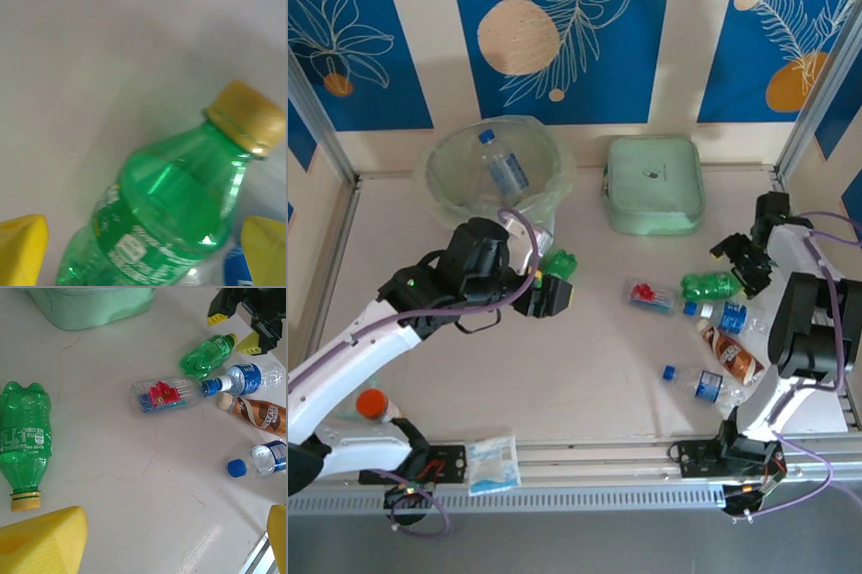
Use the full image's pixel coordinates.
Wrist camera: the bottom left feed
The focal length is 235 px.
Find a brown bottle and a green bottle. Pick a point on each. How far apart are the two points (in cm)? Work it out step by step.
Brown bottle: at (265, 415), depth ≈ 45.0 cm
Green bottle: at (22, 440), depth ≈ 27.3 cm
Difference in the image plane ≈ 35.6 cm
Depth difference = 45.0 - 27.3 = 17.7 cm
Total distance = √(difference in the image plane² + depth difference²) = √(35.6² + 17.7²) = 39.8 cm
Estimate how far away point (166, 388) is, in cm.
38.5
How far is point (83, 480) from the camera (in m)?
0.336
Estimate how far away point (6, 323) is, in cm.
38.2
